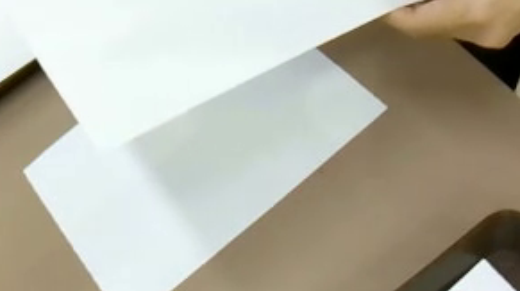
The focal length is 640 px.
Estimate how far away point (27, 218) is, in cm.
61.7
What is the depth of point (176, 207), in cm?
56.9
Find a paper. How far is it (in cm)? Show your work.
Pixel: (145, 209)
Edge pixels: (74, 248), (313, 52)
Apparent size = sqrt((313 - 74)^2 + (248 - 52)^2) = 309 px
Actual size ≈ 28.8 cm
Depth = focal length * actual size / apparent size = 640 * 28.8 / 309 = 59.7 cm
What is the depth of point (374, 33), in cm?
57.8
